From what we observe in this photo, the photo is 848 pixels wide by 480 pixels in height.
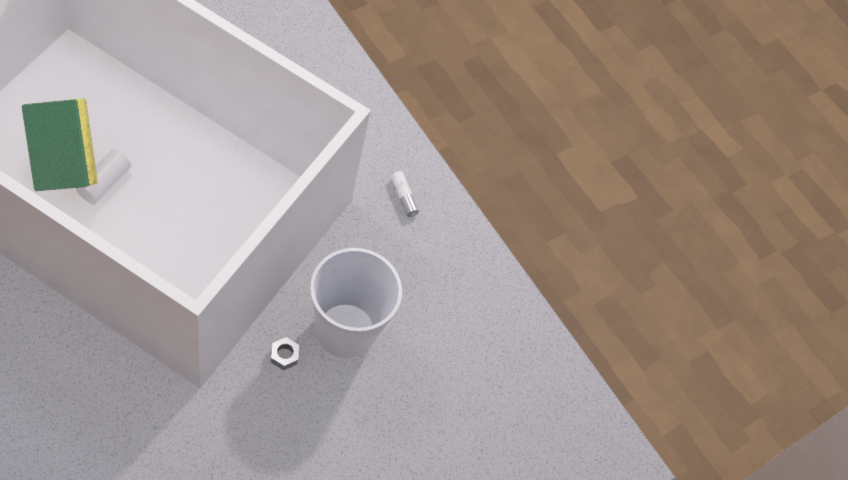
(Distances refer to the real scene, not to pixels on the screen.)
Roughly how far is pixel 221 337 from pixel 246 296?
0.045 m

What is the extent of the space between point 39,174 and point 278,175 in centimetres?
24.1

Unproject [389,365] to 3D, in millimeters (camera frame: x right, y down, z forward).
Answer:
(-34, 124, 1113)

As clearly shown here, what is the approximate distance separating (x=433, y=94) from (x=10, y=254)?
142.6 cm

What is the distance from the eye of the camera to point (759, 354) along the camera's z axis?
2.237 metres

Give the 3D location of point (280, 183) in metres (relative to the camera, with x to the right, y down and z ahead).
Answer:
(-0.152, -0.060, 1.187)

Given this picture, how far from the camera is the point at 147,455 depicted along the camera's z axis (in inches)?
40.64

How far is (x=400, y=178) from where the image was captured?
1201mm

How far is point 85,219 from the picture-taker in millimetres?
1131

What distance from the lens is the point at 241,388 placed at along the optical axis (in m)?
1.077

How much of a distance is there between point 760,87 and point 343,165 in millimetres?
1740

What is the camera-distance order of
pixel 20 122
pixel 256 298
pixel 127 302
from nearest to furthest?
1. pixel 127 302
2. pixel 256 298
3. pixel 20 122

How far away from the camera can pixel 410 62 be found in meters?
2.439

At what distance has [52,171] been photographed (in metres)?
1.094

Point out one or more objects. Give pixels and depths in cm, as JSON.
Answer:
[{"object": "cup", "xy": [353, 300], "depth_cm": 112.5}, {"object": "sponge", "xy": [59, 144], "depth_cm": 108.9}]

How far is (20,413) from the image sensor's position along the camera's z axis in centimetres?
103.1

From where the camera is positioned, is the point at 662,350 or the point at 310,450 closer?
the point at 310,450

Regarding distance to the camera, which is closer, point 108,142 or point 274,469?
point 274,469
